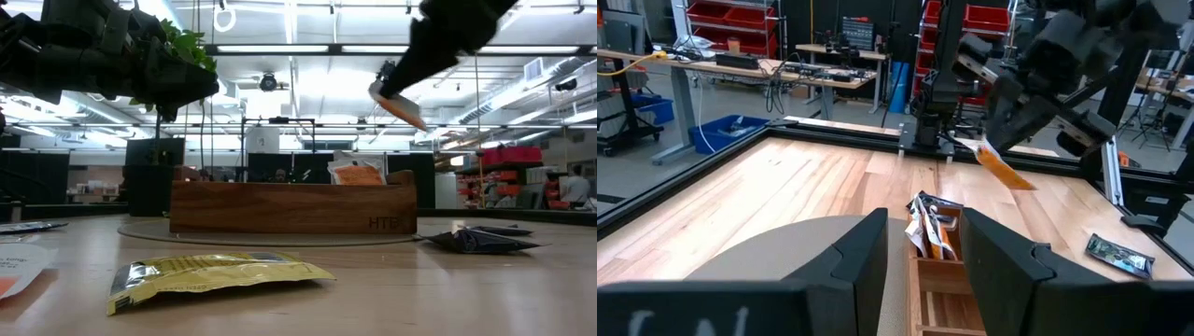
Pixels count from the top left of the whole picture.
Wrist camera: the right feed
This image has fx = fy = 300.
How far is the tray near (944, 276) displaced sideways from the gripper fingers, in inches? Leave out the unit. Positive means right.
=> +1.4
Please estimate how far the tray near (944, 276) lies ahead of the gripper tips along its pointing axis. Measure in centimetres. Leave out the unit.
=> 14.7
